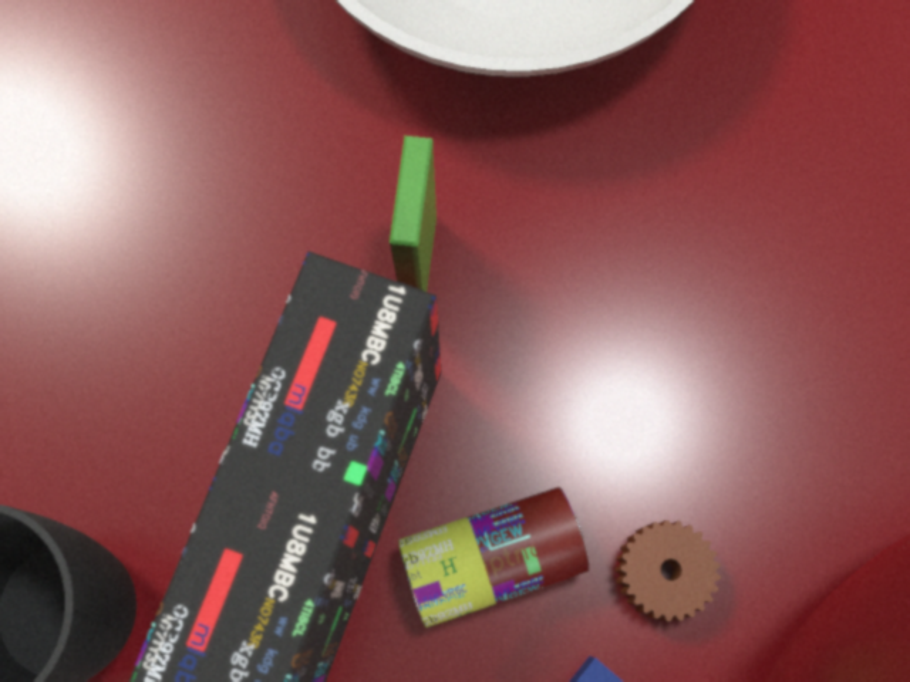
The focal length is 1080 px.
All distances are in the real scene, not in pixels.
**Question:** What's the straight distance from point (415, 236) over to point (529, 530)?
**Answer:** around 89 millimeters

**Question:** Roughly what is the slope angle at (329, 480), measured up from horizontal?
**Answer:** around 0 deg

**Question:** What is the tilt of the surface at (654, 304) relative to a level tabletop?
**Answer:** around 0 deg

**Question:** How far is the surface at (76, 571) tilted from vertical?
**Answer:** around 0 deg

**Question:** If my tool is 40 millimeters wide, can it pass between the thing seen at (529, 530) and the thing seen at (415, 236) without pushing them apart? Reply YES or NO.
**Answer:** YES

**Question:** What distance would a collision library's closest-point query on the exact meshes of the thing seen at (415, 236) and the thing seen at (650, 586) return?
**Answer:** around 95 millimeters

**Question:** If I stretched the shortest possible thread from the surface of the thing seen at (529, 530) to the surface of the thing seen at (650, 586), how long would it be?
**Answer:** around 9 millimeters

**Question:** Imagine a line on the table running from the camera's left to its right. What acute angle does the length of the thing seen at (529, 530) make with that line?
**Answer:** around 18 deg

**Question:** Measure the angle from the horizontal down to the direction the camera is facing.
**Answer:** around 76 deg

